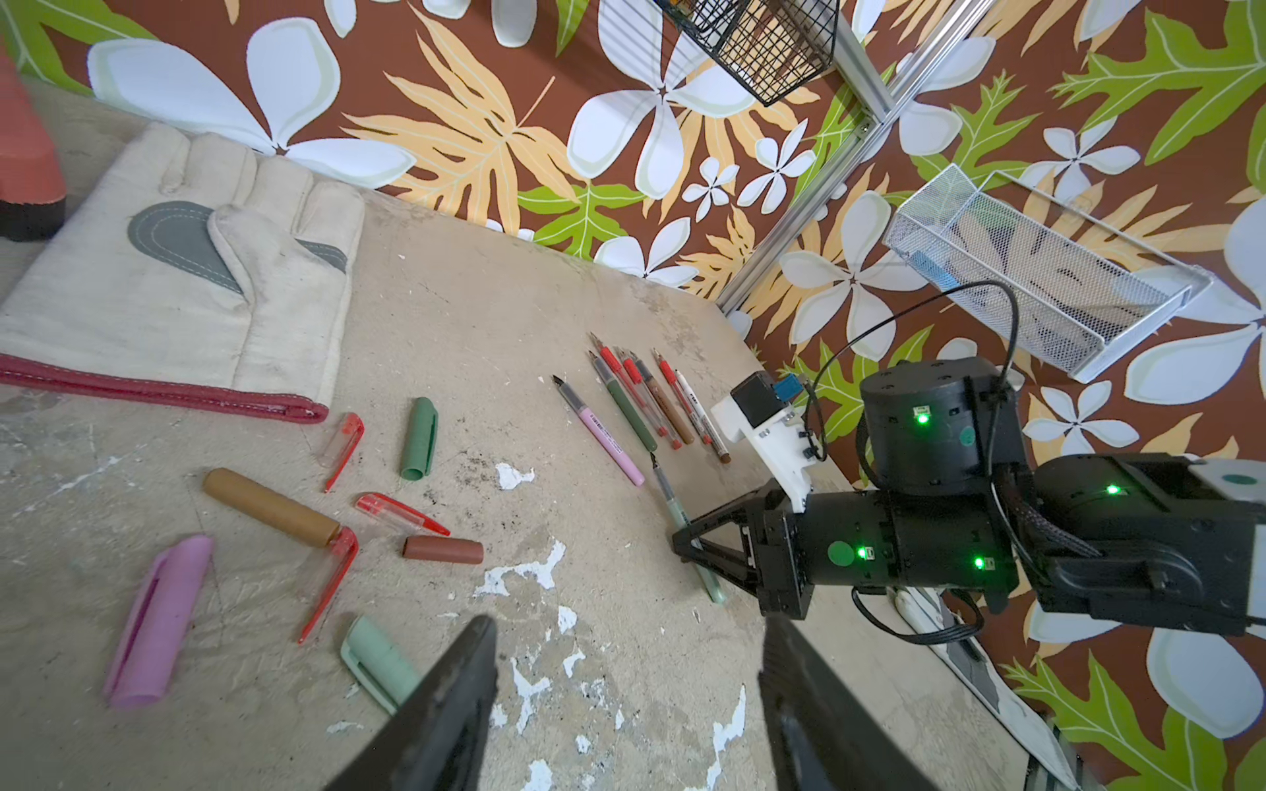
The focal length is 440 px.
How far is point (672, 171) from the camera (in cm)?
64.1
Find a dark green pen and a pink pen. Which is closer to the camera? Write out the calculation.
Dark green pen: pixel (600, 366), depth ≈ 46.7 cm
Pink pen: pixel (595, 426), depth ≈ 39.4 cm
Depths: 39.4 < 46.7
Closer to the camera: pink pen
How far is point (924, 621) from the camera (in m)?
0.50
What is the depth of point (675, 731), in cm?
26.8
